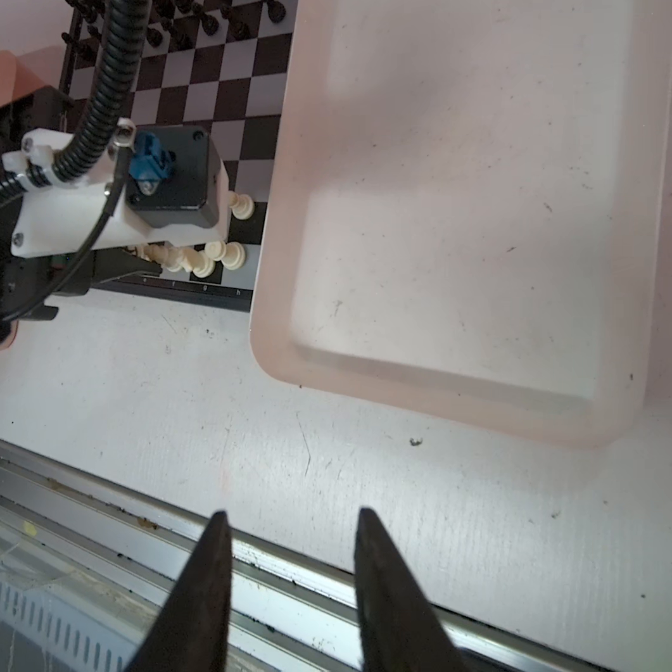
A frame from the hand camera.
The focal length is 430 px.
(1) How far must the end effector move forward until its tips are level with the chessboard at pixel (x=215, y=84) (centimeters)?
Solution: 28.0 cm.
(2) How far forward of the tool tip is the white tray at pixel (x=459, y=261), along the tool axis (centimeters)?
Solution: 16.0 cm.
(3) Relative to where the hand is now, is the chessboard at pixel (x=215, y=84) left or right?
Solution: Left.
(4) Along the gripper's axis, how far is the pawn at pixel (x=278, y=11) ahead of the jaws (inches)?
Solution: 10.9 in.
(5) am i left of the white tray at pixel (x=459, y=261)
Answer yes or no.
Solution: Yes.
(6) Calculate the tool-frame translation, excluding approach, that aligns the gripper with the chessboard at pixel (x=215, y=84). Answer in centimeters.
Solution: 4.9 cm to the left, then 7.2 cm up.
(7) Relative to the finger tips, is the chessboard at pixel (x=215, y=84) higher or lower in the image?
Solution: Higher.
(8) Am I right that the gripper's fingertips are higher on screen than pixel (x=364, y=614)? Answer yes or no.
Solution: Yes.
